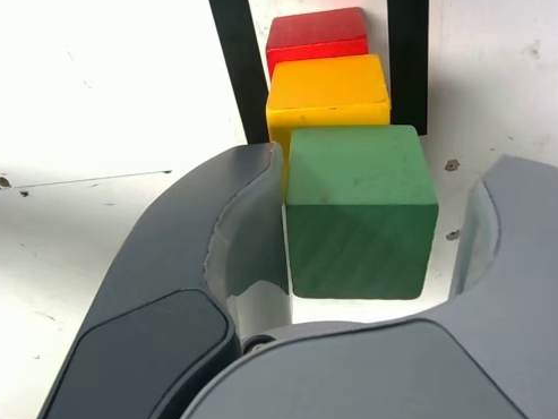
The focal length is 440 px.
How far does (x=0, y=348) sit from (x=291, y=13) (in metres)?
0.41

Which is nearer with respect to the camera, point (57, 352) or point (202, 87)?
point (202, 87)

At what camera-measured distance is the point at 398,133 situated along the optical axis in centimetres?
13.2

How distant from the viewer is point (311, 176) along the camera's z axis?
121mm

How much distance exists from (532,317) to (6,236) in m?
0.34

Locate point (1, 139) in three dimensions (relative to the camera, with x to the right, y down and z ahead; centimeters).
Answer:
(-16.5, -4.2, 25.8)

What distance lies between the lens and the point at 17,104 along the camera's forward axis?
0.24m

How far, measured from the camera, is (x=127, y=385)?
0.208ft

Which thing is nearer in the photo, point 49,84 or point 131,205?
point 49,84

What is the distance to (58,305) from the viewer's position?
1.206 feet

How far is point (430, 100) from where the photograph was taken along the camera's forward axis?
0.22 meters

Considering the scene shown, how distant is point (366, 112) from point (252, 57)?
96 mm

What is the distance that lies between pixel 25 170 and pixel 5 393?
340 mm

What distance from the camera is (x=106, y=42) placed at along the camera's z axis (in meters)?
0.21

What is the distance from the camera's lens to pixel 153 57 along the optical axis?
0.713 ft

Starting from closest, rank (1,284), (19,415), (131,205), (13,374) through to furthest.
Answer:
1. (131,205)
2. (1,284)
3. (13,374)
4. (19,415)

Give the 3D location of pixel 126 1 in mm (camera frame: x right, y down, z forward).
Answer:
(-71, -97, 200)

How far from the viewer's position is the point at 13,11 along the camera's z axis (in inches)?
8.14

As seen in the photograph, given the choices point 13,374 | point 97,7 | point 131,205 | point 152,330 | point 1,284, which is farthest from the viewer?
point 13,374

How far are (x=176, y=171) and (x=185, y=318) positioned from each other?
0.20m

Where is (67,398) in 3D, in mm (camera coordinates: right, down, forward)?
(-30, 27, 63)

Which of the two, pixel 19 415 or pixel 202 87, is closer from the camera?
pixel 202 87

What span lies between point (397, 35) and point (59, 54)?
0.17m
